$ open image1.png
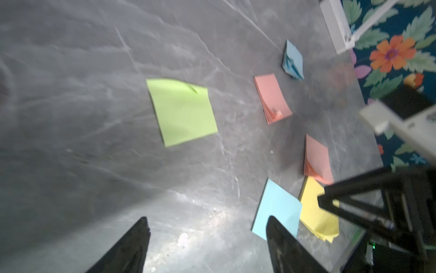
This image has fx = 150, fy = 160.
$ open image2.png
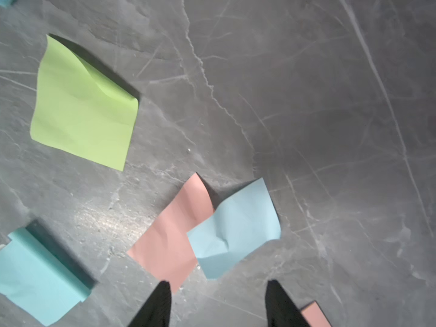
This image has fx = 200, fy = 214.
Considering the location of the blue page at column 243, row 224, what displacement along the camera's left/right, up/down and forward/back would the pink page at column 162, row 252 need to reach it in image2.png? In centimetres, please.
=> 6.4 centimeters to the right, 1.8 centimeters up and 0.8 centimeters forward
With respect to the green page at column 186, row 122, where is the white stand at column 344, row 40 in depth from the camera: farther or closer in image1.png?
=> Farther
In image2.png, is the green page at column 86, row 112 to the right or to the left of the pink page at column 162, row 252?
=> Left
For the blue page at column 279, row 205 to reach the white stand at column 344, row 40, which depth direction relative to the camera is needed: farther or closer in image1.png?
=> Farther
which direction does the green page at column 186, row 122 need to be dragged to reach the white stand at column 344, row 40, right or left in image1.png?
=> Right
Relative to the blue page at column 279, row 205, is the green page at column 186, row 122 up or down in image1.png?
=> Up
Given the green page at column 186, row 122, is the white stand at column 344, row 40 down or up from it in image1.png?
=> Up
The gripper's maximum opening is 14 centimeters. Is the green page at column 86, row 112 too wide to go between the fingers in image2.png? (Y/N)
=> N
